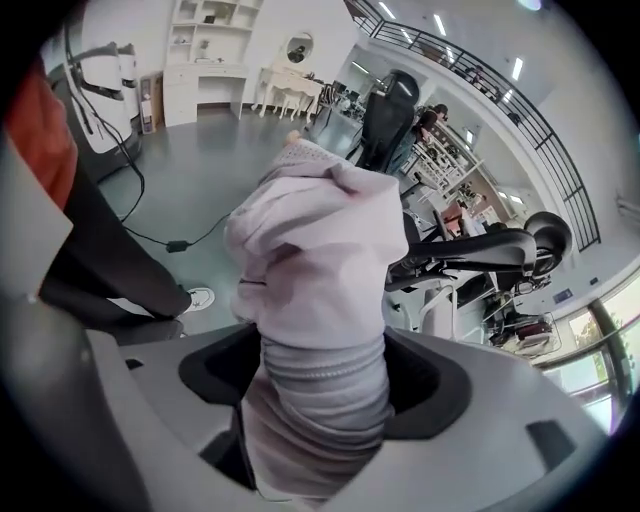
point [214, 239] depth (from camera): 40.7 in
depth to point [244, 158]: 56.8 in
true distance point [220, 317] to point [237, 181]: 48.3 in
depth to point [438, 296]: 28.1 in
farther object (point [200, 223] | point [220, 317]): point [200, 223]
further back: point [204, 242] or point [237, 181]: point [237, 181]
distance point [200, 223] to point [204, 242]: 6.5 in
